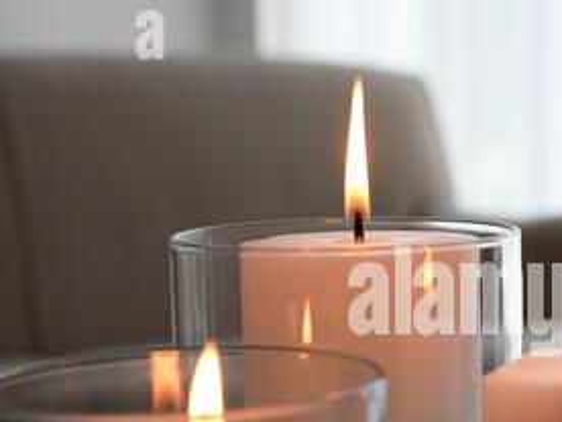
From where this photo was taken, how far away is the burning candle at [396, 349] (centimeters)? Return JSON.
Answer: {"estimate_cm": 60.1}
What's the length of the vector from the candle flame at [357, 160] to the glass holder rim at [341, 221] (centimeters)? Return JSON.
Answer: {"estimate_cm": 3.8}
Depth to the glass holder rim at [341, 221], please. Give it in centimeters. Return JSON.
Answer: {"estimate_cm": 69.3}
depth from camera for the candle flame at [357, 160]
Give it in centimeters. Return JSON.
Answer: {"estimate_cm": 66.1}
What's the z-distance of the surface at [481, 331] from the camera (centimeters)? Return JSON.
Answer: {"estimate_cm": 62.4}
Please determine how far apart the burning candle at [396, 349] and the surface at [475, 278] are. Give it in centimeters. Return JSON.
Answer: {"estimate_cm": 3.4}
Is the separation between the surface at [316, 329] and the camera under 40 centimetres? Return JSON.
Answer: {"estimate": false}
